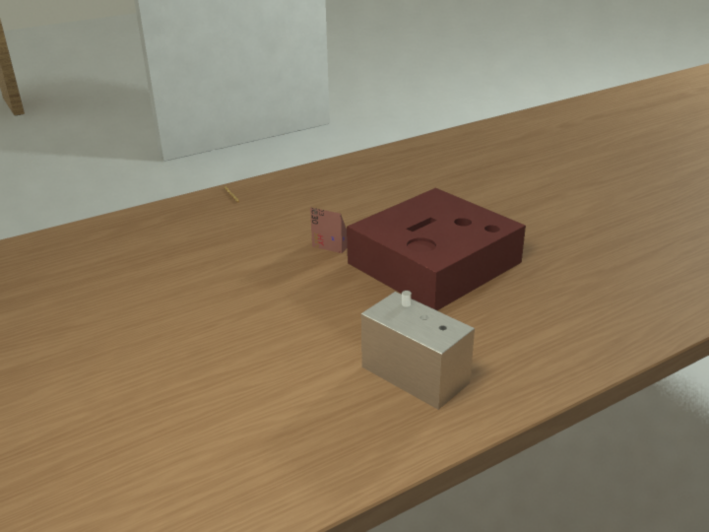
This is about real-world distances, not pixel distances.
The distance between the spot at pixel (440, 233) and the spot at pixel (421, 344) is 247mm.
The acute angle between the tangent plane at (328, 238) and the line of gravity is 0 deg.
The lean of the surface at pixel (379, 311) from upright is 90 deg.
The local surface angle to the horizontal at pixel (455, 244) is 0 deg.
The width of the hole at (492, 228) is 19mm.
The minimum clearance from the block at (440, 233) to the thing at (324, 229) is 25mm.
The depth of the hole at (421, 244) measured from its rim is 4mm.
